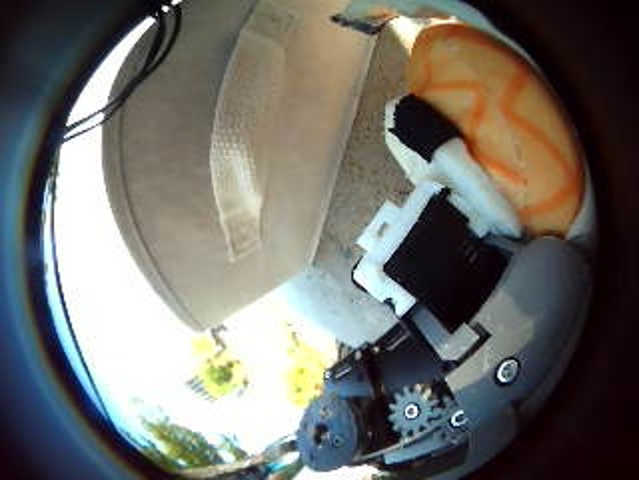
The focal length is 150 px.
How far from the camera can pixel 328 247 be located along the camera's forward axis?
0.188 m

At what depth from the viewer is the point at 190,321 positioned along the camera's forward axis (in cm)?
8.2

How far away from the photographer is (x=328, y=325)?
267 millimetres

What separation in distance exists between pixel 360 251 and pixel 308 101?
14.1 centimetres

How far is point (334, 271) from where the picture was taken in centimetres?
19.8

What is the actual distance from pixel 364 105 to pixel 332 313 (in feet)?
0.923

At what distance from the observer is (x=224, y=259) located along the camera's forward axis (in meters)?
0.086

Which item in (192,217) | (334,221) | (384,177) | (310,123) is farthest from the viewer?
(334,221)

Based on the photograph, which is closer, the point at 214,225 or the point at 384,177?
the point at 214,225

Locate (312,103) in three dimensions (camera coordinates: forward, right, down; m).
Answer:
(0.074, -0.004, -0.081)

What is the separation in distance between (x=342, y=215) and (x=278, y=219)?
74 mm

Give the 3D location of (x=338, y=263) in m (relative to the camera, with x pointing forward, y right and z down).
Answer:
(0.188, 0.025, 0.034)

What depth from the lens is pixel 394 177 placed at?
0.370 feet

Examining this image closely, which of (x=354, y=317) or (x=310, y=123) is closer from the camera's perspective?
(x=310, y=123)

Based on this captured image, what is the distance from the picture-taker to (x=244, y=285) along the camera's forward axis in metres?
0.117

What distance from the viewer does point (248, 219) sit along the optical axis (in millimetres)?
85

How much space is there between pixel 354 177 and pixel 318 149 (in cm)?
4.8

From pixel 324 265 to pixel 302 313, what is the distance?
0.587 ft

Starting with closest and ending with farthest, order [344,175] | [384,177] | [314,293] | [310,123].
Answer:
[310,123] → [384,177] → [344,175] → [314,293]

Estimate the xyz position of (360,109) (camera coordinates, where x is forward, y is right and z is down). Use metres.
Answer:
(0.106, 0.037, -0.111)

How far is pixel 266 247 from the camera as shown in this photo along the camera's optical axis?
0.115 metres

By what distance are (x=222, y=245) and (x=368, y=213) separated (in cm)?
12.2

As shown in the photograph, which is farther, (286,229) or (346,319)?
(346,319)
